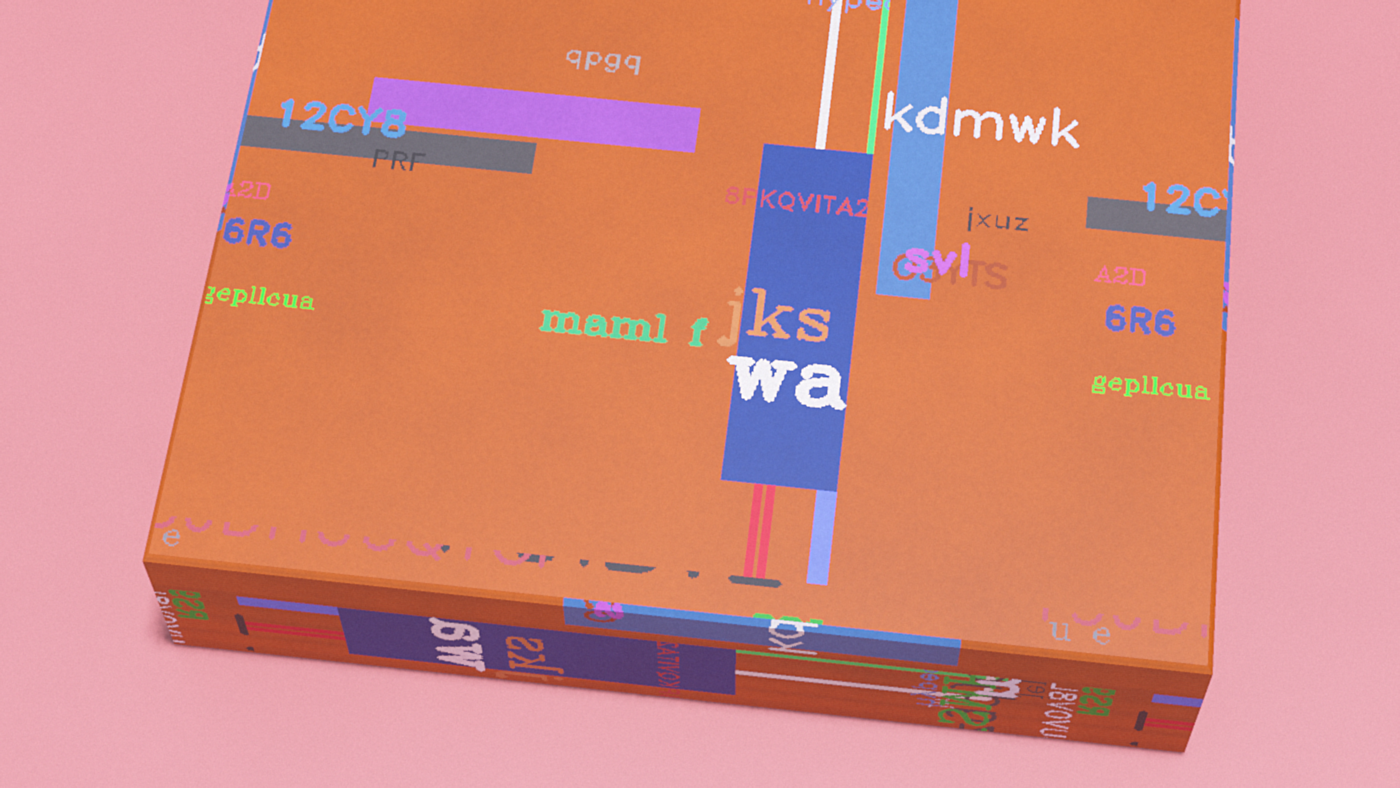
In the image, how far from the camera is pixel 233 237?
0.409m

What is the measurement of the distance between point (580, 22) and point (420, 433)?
6.7 centimetres

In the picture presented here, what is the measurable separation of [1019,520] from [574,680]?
63 mm

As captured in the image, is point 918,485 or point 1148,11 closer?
point 918,485

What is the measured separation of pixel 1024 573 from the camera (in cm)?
38.5

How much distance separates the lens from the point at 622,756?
1.322 ft

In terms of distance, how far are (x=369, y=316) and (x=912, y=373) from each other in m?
0.072

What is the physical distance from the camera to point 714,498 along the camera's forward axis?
39.0 cm

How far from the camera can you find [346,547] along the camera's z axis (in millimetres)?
387

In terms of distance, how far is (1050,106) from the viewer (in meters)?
0.418

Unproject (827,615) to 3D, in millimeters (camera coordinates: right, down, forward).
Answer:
(16, 28, 382)

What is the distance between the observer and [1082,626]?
381 mm

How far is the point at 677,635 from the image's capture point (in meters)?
0.388

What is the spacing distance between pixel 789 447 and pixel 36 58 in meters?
0.139

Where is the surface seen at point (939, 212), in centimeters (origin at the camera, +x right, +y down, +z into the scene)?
(3.2, -2.4, 41.0)

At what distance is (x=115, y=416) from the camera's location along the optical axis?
16.82 inches

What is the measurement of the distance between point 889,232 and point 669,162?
0.032 metres

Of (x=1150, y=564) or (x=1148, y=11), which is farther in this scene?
(x=1148, y=11)

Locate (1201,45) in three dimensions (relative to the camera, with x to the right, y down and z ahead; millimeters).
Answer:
(69, -48, 423)

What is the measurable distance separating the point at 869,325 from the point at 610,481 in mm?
41
